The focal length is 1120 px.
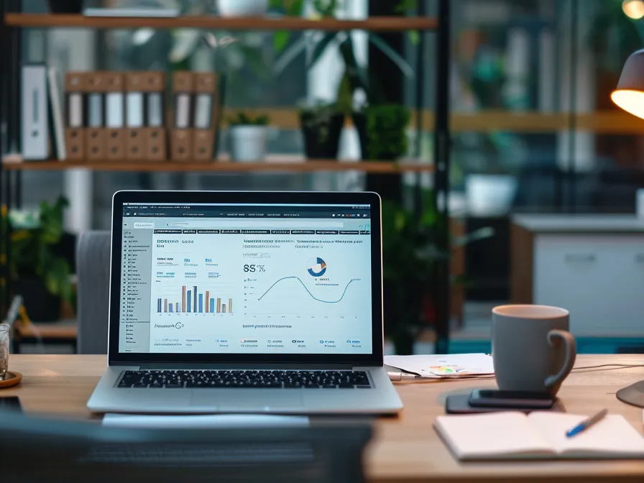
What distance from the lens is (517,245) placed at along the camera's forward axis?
4584mm

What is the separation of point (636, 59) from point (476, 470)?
68 centimetres

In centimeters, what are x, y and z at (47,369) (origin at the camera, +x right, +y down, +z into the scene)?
(-42, 20, 171)

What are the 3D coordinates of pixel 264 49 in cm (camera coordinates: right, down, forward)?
(-25, -83, 487)

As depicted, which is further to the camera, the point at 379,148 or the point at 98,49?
the point at 98,49

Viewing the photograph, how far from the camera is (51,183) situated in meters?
4.93

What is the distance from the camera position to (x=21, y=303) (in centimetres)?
391

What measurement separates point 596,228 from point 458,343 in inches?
26.1

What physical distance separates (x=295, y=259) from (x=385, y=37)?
9.96 ft

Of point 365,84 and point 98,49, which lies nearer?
point 365,84

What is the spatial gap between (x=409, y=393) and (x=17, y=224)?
2742 millimetres

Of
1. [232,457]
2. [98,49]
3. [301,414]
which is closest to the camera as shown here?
[232,457]

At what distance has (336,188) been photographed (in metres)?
4.92

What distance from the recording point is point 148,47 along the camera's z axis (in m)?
4.87

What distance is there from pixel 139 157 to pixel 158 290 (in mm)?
2167

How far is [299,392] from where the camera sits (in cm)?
149

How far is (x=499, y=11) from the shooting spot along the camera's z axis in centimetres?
493

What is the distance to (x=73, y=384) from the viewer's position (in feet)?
5.26

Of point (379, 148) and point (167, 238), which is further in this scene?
point (379, 148)

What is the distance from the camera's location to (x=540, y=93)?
4.95 m

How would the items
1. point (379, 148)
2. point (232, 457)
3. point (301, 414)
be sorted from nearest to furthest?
point (232, 457) < point (301, 414) < point (379, 148)

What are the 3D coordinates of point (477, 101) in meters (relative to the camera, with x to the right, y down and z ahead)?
(0.67, -0.61, 4.94)

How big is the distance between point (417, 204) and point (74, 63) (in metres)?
1.74
